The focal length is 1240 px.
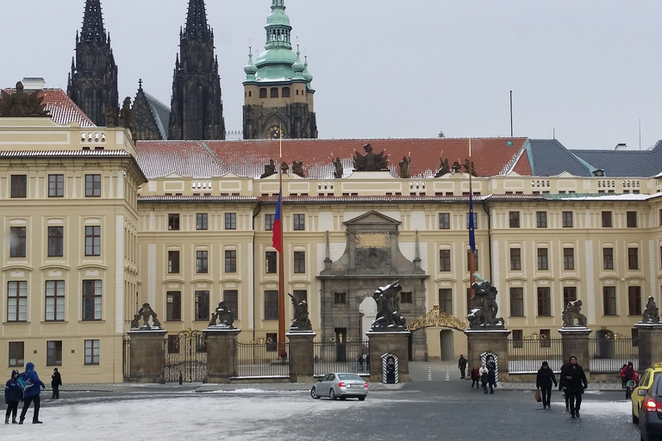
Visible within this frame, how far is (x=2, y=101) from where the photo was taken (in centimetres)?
5603

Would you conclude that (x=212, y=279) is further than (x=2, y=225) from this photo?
Yes

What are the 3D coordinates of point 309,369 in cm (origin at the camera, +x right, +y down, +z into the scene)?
(-83, 585, 4881)

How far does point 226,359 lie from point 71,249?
34.5 ft

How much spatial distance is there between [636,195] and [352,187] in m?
16.7

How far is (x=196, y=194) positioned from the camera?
72375 millimetres

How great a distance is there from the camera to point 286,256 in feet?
241

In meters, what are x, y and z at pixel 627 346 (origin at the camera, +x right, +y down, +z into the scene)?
(15.36, 6.55, 64.31)

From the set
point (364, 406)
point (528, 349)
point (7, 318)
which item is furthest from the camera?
point (528, 349)

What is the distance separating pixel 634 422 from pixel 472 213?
39060mm

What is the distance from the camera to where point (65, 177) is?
55.4 meters

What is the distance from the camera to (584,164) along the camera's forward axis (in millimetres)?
77062

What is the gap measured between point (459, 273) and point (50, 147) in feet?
91.8

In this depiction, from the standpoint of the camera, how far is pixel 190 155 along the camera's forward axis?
78438 millimetres

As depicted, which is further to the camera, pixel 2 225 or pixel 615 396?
pixel 2 225

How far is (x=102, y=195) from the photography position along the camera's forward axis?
182 feet

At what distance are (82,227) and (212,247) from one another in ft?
58.6

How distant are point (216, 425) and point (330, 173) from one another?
49.7 m

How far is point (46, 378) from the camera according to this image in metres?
52.4

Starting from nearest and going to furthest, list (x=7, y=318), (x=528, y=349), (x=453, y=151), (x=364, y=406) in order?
(x=364, y=406)
(x=7, y=318)
(x=528, y=349)
(x=453, y=151)

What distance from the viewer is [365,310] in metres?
72.7

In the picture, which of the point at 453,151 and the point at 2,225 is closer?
the point at 2,225

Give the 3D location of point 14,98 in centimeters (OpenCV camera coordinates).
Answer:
(-1422, -547, 5566)
